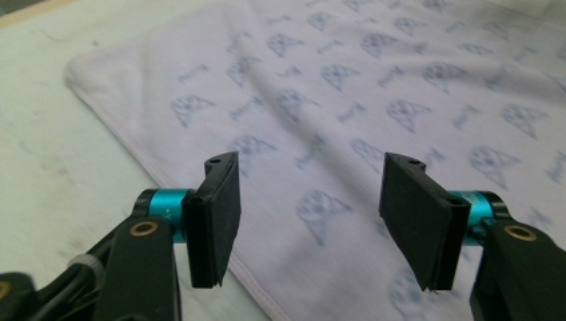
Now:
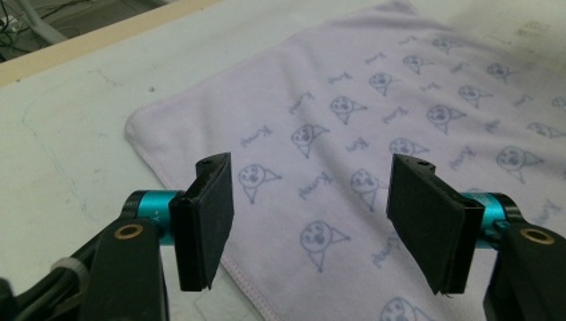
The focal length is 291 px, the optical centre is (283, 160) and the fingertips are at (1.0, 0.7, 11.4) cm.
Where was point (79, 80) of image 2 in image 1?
[21, 40]
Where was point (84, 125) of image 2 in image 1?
[25, 76]
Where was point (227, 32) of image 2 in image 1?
out of view
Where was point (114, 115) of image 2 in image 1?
[55, 66]
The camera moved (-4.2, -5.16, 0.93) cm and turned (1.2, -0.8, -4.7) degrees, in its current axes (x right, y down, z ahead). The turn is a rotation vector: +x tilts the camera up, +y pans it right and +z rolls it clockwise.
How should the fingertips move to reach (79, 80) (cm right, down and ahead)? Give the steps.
Same point in image 1: (21, 40)
Lens distortion: small
Without the rotation = (21, 40) rotated by (-1.2, 0.8, 4.7) degrees = (41, 28)
Parallax in y = 28 - 80 = -52 px
Pixels from centre = 28 - 160 = -132 px
Depth = (focal length × move down - pixels from centre × move ahead) / parallax = (291 × (-5.16) - (-132) × 0.93) / (-52) = (-1501.56 - (-122.76)) / (-52) = -1378.8 / (-52) = 26.5 cm
Right of the camera ≈ -18.8 cm
Down from the camera ≈ -7.3 cm
Offset = (right, down, depth) - fingertips = (-18.8, -7.3, 26.5) - (1.0, 0.7, 11.4) = (-19.8, -8.0, 15.1) cm
Between the fingers? no
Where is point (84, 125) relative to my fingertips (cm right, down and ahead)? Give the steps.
Same point in image 1: (25, 76)
Lens distortion: small
Without the rotation = (25, 76) rotated by (-1.2, 0.8, 4.7) degrees = (41, 63)
Parallax in y = 63 - 125 = -62 px
Pixels from centre = 63 - 160 = -97 px
Depth = (focal length × move down - pixels from centre × move ahead) / parallax = (291 × (-5.16) - (-97) × 0.93) / (-62) = (-1501.56 - (-90.21)) / (-62) = -1411.35 / (-62) = 22.8 cm
Right of the camera ≈ -15.8 cm
Down from the camera ≈ -2.8 cm
Offset = (right, down, depth) - fingertips = (-15.8, -2.8, 22.8) - (1.0, 0.7, 11.4) = (-16.8, -3.5, 11.4) cm
Between the fingers? no
